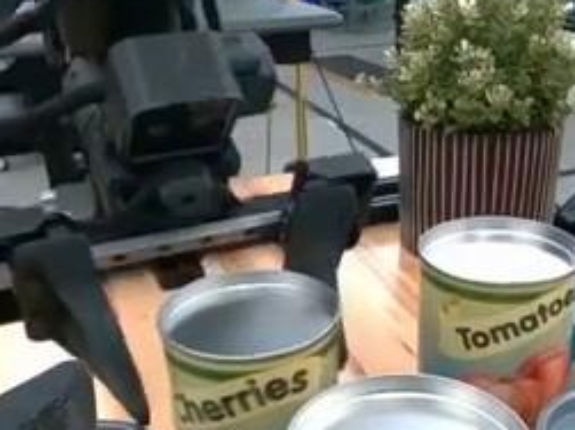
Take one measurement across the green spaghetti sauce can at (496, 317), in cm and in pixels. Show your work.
True size: about 6.0 cm
Edges: (420, 308), (570, 327)
Size in pixels = sqrt((570 - 420)^2 + (327 - 308)^2) = 151 px
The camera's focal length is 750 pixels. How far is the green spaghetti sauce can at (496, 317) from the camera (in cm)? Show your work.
Distance from the camera = focal length * true size / size in pixels = 750 * 6.0 / 151 = 29.8 cm
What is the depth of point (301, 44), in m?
1.01
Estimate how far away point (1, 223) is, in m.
0.29
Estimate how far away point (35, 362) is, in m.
0.51
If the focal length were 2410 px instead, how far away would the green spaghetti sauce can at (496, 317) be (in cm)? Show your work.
Distance from the camera = focal length * true size / size in pixels = 2410 * 6.0 / 151 = 95.8 cm
